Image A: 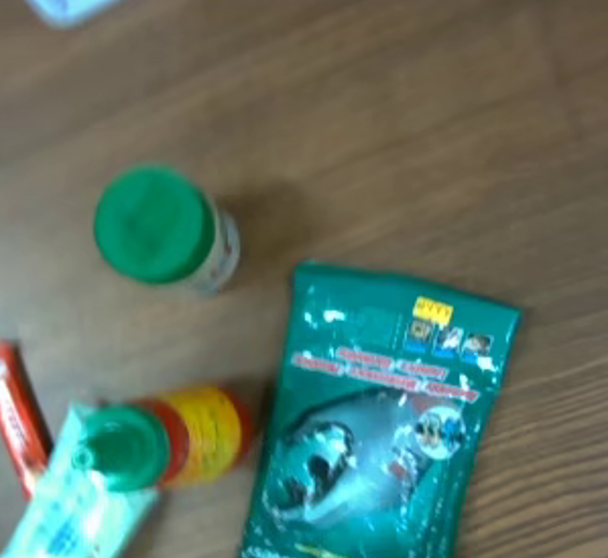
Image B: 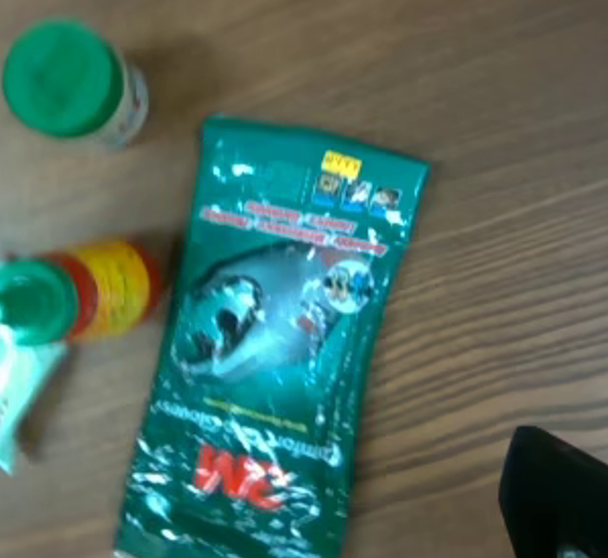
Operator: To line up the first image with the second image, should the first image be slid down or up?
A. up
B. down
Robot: A.
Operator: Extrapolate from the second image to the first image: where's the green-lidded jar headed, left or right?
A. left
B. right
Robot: B.
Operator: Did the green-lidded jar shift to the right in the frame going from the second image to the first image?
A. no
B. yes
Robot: B.
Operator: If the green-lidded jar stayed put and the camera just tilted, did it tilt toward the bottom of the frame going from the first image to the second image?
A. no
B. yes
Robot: B.
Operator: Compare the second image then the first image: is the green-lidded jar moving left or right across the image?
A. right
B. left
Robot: A.
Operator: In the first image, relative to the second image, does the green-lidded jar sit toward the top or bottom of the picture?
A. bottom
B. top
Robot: A.
